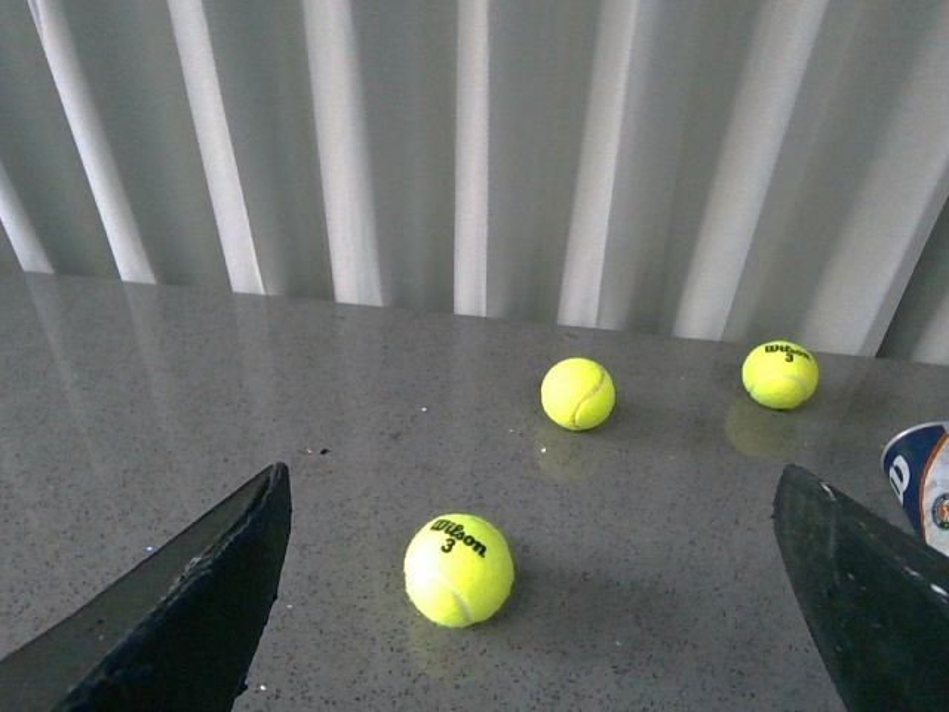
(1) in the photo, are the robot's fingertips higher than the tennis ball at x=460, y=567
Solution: yes
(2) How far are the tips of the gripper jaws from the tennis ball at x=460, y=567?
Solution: 26.0 centimetres
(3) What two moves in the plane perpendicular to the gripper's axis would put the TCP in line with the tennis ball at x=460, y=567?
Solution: 1.6 centimetres left and 20.4 centimetres down
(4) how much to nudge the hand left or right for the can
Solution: 29.4 centimetres right
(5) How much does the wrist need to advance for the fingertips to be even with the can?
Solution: 23.8 centimetres
